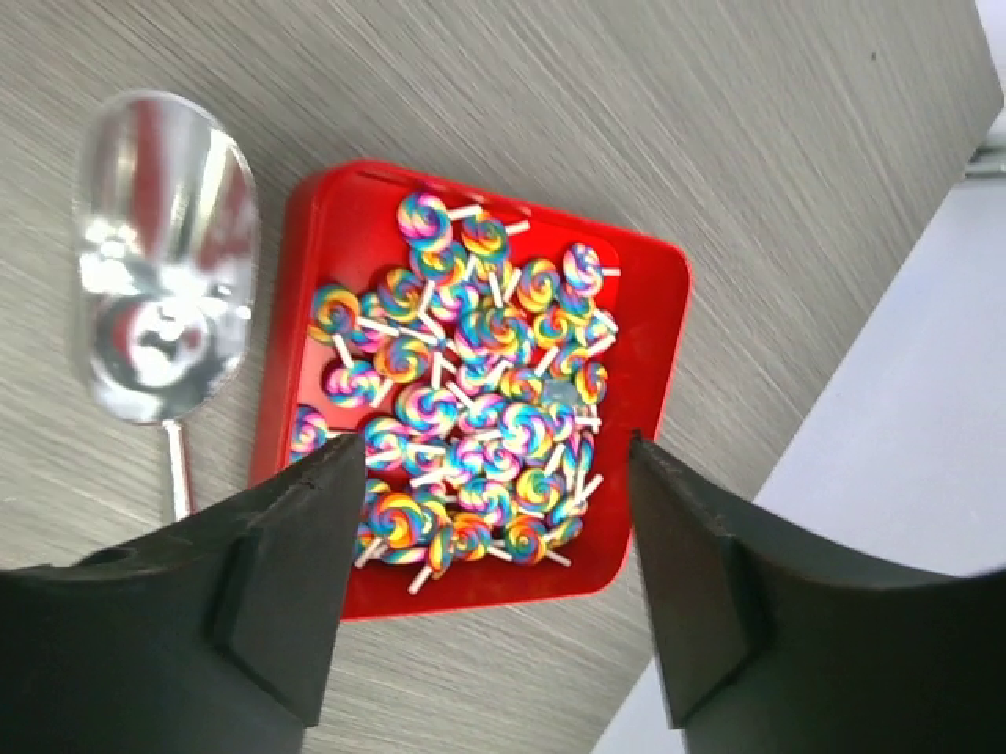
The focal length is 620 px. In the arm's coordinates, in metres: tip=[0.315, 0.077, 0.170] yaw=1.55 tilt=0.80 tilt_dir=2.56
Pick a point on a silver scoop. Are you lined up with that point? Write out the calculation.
Silver scoop: at (162, 299)
Spot straight below the gripper: (342, 353)
Gap right in the picture ≈ -0.069 m
Gap up in the picture ≈ 0.029 m
Picture right, in the arm's axes = (cos(yaw), sin(yaw)) = (cos(1.55), sin(1.55)) = (0.021, 1.000)
Picture up, in the arm's axes = (-sin(yaw), cos(yaw)) = (-1.000, 0.021)
Move = gap right × picture right + gap up × picture up = -0.069 × (0.021, 1.000) + 0.029 × (-1.000, 0.021) = (-0.030, -0.068) m
New position = tip + move = (0.315, 0.077) + (-0.030, -0.068) = (0.285, 0.009) m
Distance to move = √((-0.030)² + (-0.068)²) = 0.074 m
Lined up (within 0.02 m)? 0.074 ≥ 0.02, so no
